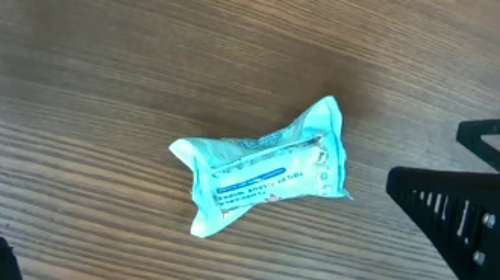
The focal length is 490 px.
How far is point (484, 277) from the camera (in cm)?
22.7
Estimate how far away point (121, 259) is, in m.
0.360
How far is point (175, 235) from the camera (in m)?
0.368
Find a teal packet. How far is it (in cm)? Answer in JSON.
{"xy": [282, 165], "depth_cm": 33.6}
